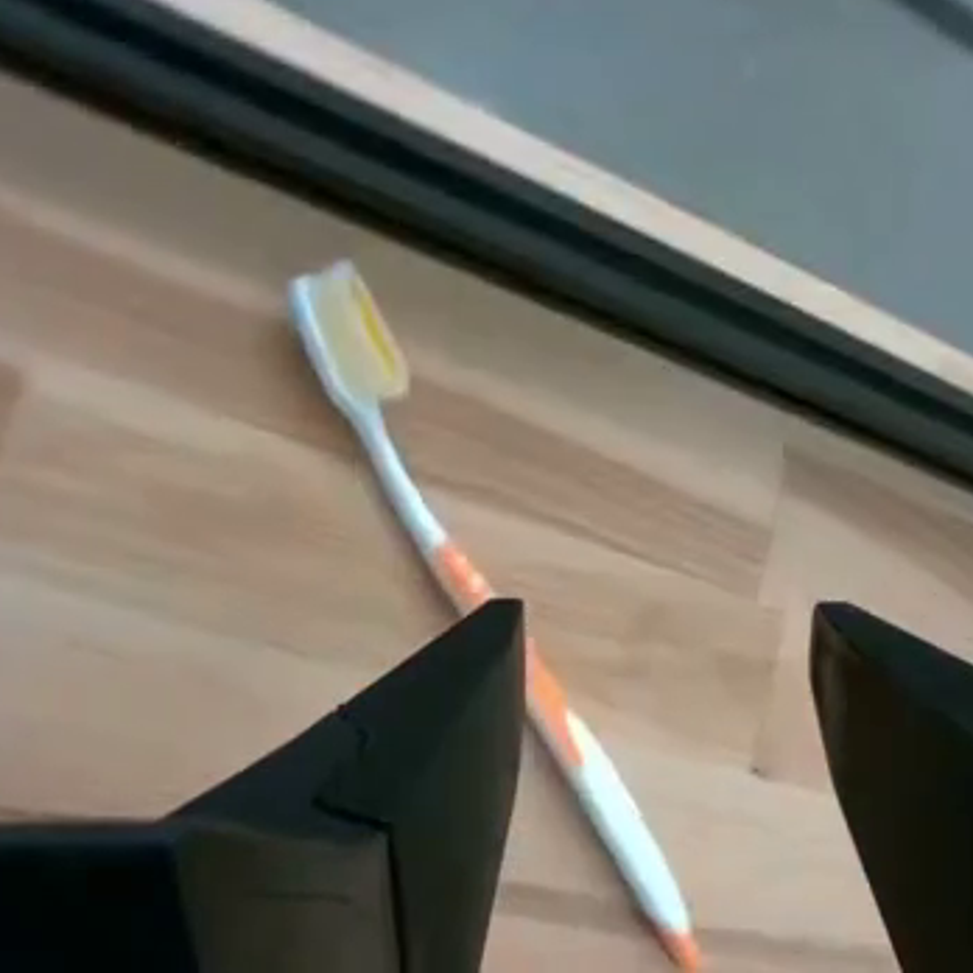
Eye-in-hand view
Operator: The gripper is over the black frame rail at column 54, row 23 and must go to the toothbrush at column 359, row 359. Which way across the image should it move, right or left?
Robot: right
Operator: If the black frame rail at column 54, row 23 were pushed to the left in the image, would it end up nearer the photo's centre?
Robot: no
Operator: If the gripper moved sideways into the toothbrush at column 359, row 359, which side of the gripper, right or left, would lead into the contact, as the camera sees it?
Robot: left
